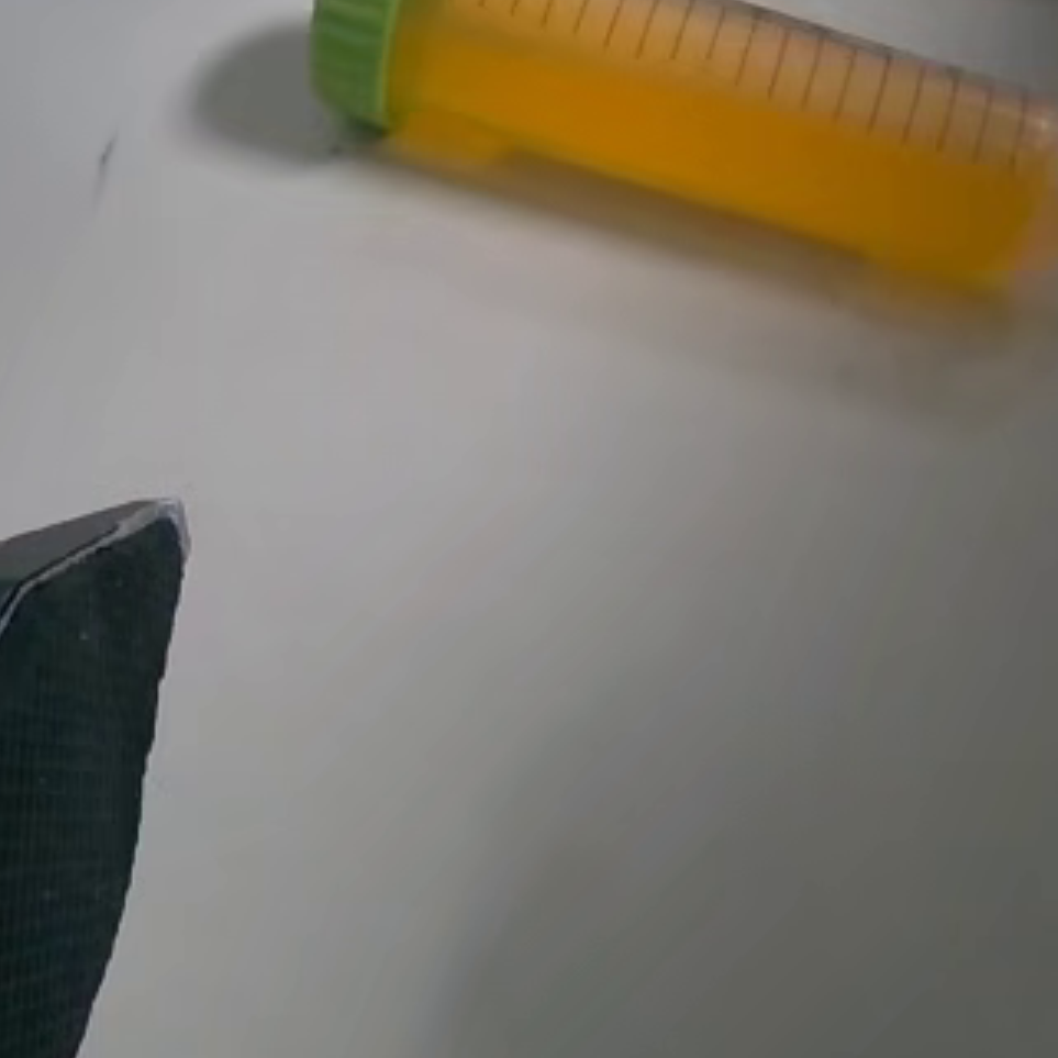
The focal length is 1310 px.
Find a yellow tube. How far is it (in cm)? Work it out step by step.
Location: (459, 24)
Edges: (685, 200), (752, 7)
Apparent size = sqrt((752 - 685)**2 + (200 - 7)**2) = 204 px
Actual size ~ 2.8 cm
Depth = focal length * actual size / apparent size = 1310 * 2.8 / 204 = 18.0 cm
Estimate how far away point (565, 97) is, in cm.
17.8
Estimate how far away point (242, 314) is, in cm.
16.9
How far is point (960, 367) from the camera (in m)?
0.174
